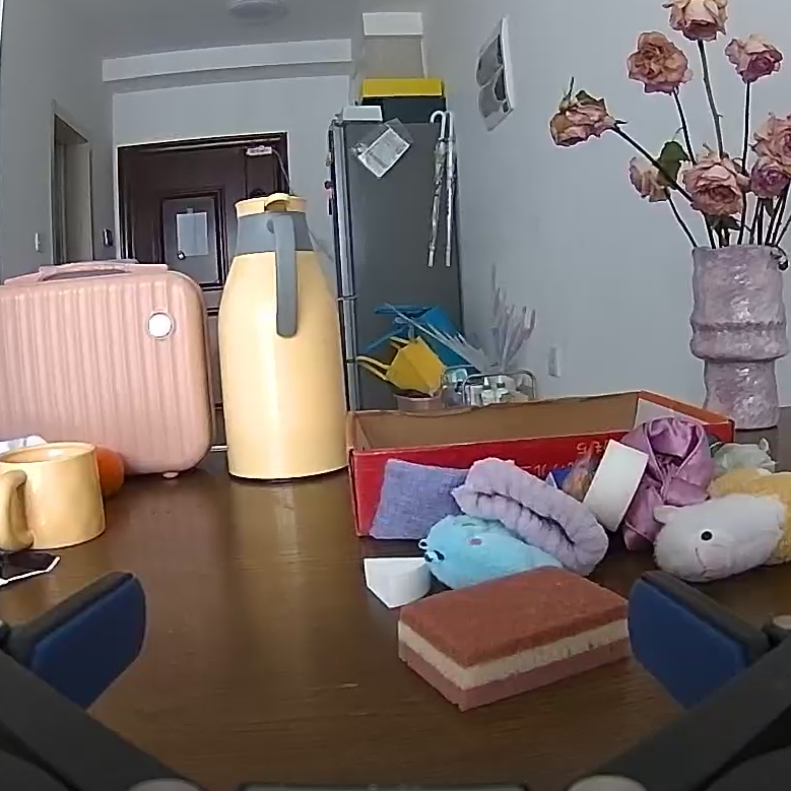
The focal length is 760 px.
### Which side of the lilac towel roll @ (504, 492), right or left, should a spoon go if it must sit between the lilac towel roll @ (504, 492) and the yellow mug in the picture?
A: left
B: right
A: left

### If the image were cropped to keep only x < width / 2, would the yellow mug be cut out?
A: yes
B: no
B: no

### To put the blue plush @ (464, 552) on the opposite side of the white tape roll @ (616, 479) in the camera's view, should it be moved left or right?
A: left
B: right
B: right

